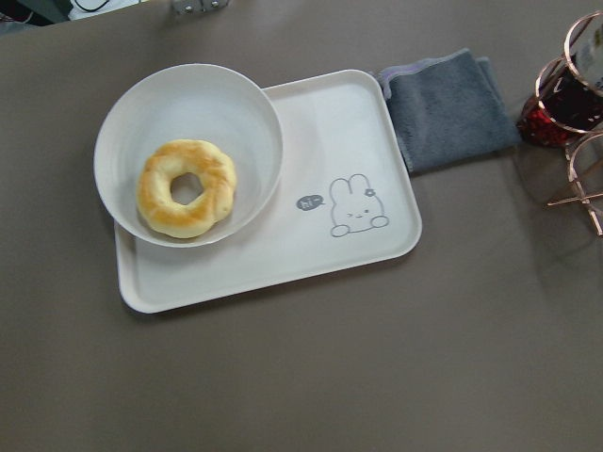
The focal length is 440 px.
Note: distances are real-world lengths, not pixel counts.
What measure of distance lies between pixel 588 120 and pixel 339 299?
0.290 metres

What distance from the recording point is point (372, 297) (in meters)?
0.426

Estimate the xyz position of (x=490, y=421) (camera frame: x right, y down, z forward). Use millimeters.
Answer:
(167, 175, 386)

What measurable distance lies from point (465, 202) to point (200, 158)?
276 mm

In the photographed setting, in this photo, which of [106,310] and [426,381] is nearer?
[426,381]

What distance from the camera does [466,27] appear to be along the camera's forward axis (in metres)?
0.509

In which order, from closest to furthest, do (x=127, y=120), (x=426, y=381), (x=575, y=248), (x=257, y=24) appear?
(x=426, y=381)
(x=575, y=248)
(x=127, y=120)
(x=257, y=24)

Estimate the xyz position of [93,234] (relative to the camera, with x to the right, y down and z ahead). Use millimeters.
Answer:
(-225, 10, 469)

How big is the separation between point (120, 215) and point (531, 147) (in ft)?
1.423

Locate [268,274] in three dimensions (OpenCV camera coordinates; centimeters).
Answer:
(-3.5, 5.0, 43.9)

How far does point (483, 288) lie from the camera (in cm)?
42.0

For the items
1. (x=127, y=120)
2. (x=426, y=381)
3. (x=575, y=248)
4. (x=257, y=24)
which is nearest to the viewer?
(x=426, y=381)

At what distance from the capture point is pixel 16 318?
447 mm

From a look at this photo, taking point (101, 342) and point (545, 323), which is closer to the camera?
point (545, 323)

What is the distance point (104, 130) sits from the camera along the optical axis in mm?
461

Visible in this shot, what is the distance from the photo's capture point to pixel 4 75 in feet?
1.781

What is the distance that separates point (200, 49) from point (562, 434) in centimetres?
55.1

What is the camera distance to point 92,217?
47.5 centimetres

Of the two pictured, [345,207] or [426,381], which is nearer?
[426,381]

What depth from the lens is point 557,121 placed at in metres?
0.423

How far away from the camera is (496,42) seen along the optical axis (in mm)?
500

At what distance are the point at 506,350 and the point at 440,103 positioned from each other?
0.261m

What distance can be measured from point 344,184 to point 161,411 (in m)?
0.287
